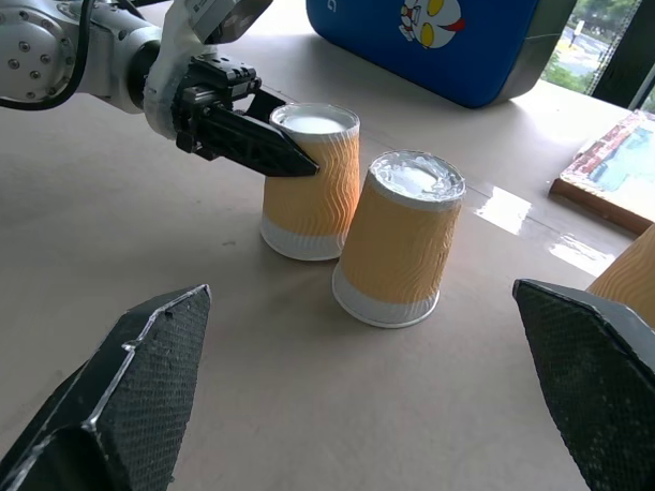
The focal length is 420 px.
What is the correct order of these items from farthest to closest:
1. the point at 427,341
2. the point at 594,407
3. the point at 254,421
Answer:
1. the point at 427,341
2. the point at 254,421
3. the point at 594,407

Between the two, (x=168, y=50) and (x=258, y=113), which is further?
(x=258, y=113)

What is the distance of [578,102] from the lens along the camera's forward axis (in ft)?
1.924

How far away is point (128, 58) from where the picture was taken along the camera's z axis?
0.267m

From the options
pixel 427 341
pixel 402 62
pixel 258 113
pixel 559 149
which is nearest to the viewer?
pixel 427 341

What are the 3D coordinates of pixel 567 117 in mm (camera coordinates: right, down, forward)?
(307, -164, 540)

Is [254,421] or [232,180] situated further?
[232,180]

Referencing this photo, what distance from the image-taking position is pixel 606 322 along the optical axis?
0.236ft

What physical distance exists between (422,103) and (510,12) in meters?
0.129

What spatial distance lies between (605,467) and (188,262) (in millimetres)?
246

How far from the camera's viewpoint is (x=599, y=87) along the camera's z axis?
0.816m

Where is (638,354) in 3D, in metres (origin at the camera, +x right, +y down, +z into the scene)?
(0.048, 0.017, 0.064)

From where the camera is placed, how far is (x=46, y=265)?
0.256 metres

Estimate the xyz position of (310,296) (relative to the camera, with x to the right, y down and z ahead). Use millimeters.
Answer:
(-11, 32, 262)

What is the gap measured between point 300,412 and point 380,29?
539 millimetres

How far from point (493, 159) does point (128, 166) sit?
346 millimetres

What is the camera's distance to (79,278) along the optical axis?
0.251 m

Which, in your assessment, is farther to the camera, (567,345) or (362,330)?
(362,330)

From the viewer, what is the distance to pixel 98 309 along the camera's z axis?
236 millimetres

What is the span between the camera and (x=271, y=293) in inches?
10.27

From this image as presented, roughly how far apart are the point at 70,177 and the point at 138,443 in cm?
32.3

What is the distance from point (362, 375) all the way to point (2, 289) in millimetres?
211

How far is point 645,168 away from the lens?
16.68 inches
